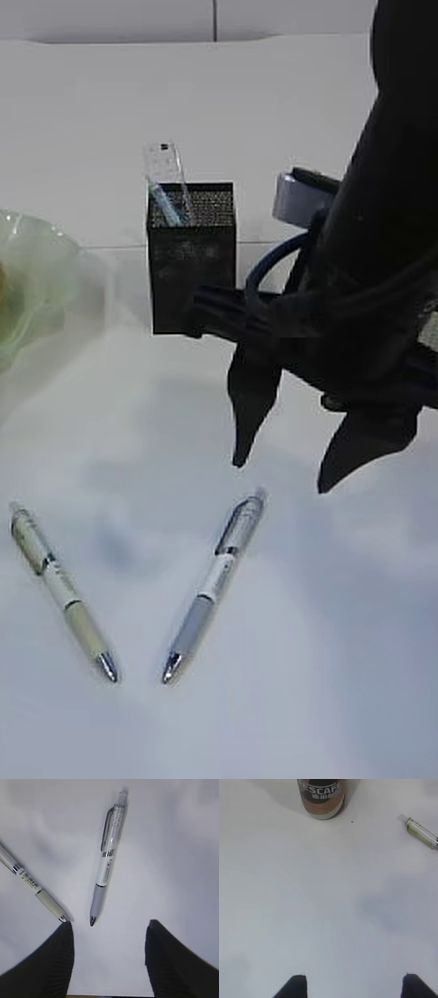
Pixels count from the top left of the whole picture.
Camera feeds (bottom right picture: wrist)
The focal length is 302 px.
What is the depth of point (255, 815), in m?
0.39
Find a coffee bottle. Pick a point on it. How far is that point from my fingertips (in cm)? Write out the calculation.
Where the fingertips would meet: pixel (353, 996), depth ≈ 12.0 cm
Coffee bottle: pixel (323, 794), depth ≈ 33.7 cm
Ahead = object depth − fingertip depth = 33.7 − 12.0 = 21.7 cm
Right of the fingertips ≈ -3.0 cm
Down from the fingertips ≈ -16.7 cm
Straight-line distance = √(ahead² + right² + down²) = √(21.7² + (-3.0)² + (-16.7)²) = 27.5 cm
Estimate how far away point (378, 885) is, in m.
0.37
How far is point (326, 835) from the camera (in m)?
0.38
